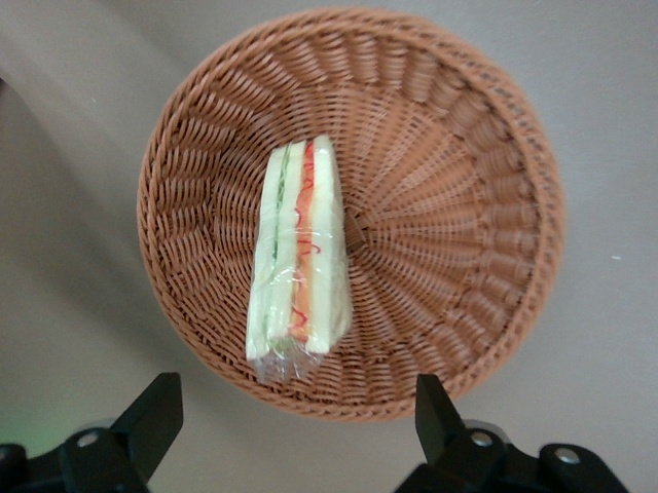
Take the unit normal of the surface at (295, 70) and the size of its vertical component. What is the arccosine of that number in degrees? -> 62
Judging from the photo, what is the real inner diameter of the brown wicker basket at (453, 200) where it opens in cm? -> 27.4
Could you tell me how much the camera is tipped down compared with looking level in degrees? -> 71
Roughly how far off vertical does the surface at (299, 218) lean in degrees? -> 47
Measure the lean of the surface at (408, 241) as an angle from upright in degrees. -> 88
